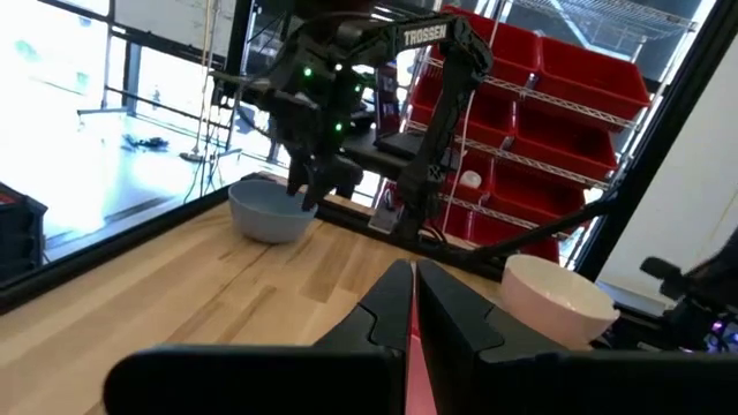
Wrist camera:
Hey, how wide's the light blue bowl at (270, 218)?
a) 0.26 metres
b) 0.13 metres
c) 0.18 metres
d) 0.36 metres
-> b) 0.13 metres
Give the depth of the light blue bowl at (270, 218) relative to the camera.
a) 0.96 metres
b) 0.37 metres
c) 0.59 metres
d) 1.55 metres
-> c) 0.59 metres
